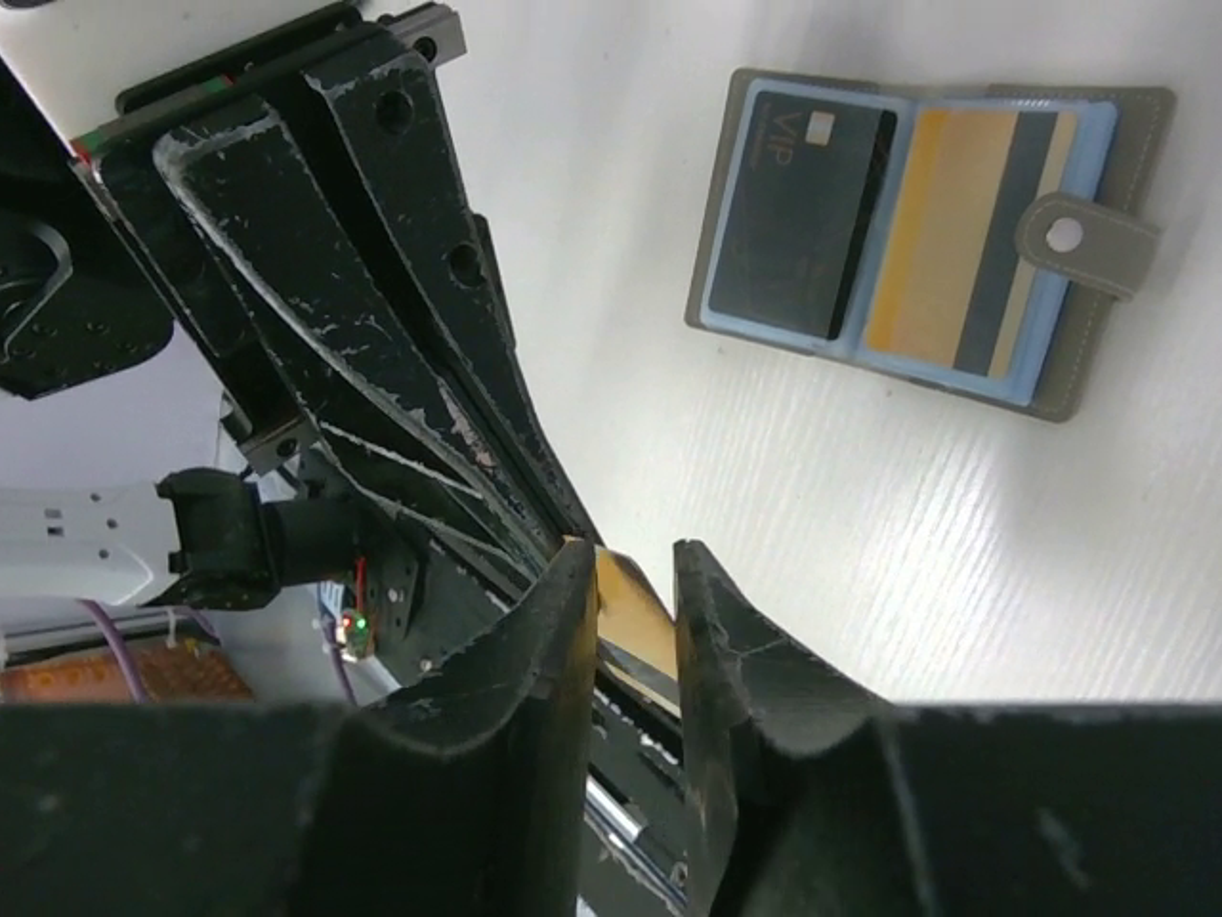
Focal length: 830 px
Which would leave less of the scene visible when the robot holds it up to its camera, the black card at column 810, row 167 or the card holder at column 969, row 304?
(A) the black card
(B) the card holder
B
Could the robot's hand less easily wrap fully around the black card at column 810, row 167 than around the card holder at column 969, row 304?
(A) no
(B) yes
A
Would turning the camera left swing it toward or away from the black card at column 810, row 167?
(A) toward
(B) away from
B
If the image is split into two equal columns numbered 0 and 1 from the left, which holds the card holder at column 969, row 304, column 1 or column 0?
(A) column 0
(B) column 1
B
